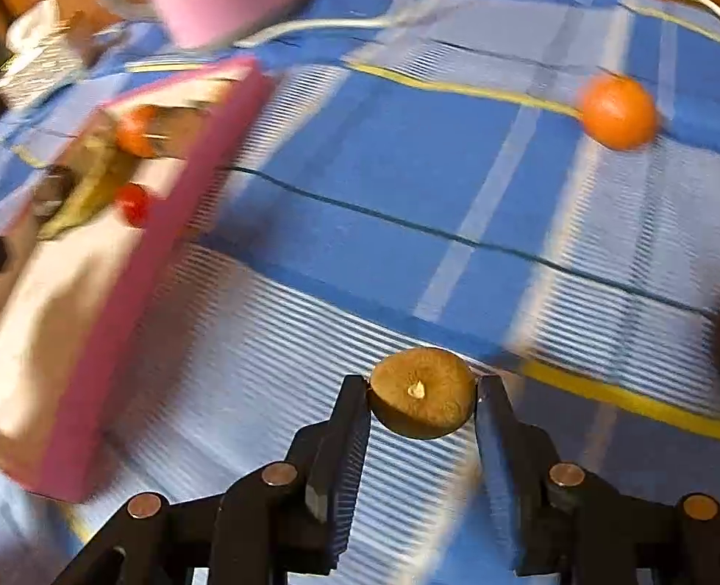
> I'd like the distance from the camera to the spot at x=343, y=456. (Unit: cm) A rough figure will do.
Approx. 9cm
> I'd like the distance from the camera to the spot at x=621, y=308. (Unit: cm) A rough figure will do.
Approx. 15cm
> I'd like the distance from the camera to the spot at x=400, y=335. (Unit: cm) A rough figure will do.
Approx. 17cm
